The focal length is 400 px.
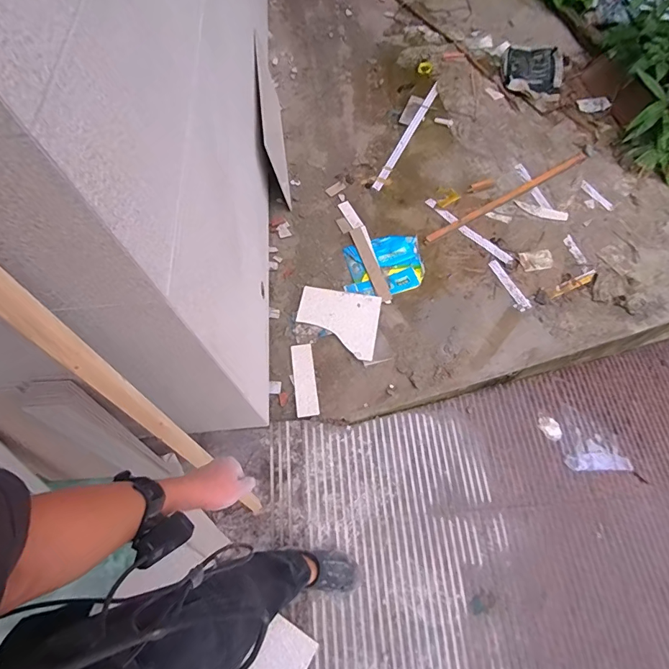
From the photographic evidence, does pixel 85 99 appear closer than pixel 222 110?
Yes

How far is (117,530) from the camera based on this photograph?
16.25 inches

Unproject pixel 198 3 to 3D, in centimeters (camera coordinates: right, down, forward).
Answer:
(-34.1, -82.6, 100.5)

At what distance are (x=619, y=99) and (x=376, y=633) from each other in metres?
2.690

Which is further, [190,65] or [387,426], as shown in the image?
[387,426]

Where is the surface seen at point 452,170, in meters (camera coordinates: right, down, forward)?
(0.595, -0.827, 2.024)

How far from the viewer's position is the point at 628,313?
167.7cm

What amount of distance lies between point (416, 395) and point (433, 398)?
0.300 feet

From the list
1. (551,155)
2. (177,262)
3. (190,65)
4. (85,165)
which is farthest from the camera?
(551,155)

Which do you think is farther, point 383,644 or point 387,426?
point 387,426

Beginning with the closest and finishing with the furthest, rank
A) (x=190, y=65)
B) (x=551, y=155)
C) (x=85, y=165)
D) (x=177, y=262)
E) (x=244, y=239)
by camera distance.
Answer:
1. (x=85, y=165)
2. (x=177, y=262)
3. (x=190, y=65)
4. (x=244, y=239)
5. (x=551, y=155)

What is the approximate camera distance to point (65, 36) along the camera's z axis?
1.441 ft

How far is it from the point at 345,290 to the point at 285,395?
0.527 meters

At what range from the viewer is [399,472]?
4.710ft

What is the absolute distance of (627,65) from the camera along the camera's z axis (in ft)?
6.987

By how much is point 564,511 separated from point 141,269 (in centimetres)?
162.7

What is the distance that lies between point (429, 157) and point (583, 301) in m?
1.032

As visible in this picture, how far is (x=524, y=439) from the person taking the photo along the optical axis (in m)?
1.591

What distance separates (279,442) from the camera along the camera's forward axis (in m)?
1.419

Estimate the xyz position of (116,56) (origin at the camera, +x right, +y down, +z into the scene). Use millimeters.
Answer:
(-301, -384, 556)

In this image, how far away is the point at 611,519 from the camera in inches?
59.61

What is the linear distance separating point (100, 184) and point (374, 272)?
137.7 cm

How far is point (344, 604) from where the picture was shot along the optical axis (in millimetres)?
1215
